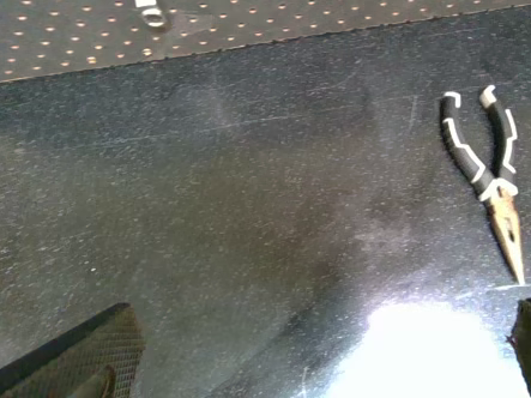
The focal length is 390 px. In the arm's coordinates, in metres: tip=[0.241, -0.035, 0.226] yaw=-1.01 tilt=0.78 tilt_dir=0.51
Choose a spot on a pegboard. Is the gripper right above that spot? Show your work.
Pegboard: pixel (42, 20)
Where the gripper would land: (320, 315)
Gap right in the image ≈ -0.233 m
Gap up in the image ≈ 0.221 m
Image right, in the arm's axes = (cos(yaw), sin(yaw)) = (cos(-1.01), sin(-1.01)) = (0.532, -0.847)
Image up, in the arm's axes = (-sin(yaw), cos(yaw)) = (0.847, 0.532)
Move = gap right * image right + gap up * image up = -0.233 * (0.532, -0.847) + 0.221 * (0.847, 0.532) = (0.063, 0.315) m
Target = tip + move = (0.241, -0.035) + (0.063, 0.315) = (0.304, 0.280) m
Length of the move = sqrt(0.063^2 + 0.315^2) = 0.321 m
Lined up (within 0.02 m)? 0.321 >= 0.02, so no
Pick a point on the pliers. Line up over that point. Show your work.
Pliers: pixel (495, 187)
Where the gripper would land: (320, 315)
Gap right in the image ≈ 0.137 m
Gap up in the image ≈ 0.100 m
Image right, in the arm's axes = (cos(yaw), sin(yaw)) = (cos(-1.01), sin(-1.01)) = (0.532, -0.847)
Image up, in the arm's axes = (-sin(yaw), cos(yaw)) = (0.847, 0.532)
Move = gap right * image right + gap up * image up = 0.137 * (0.532, -0.847) + 0.100 * (0.847, 0.532) = (0.158, -0.063) m
Target = tip + move = (0.241, -0.035) + (0.158, -0.063) = (0.399, -0.098) m
Length of the move = sqrt(0.158^2 + (-0.063)^2) = 0.170 m
Lined up to begin with (within 0.02 m)? 0.170 >= 0.02, so no
